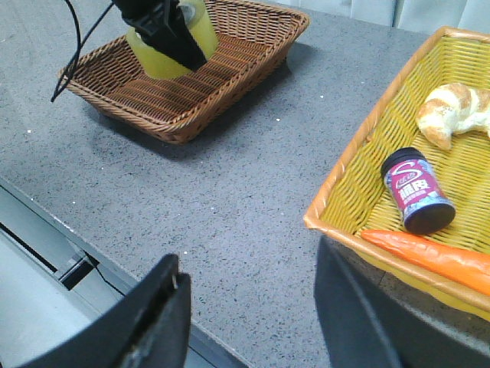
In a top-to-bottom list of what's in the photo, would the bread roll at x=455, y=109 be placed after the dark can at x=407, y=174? No
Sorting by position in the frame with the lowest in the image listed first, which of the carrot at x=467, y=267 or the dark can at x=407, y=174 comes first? The carrot
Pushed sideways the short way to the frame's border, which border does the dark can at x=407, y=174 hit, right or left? Right
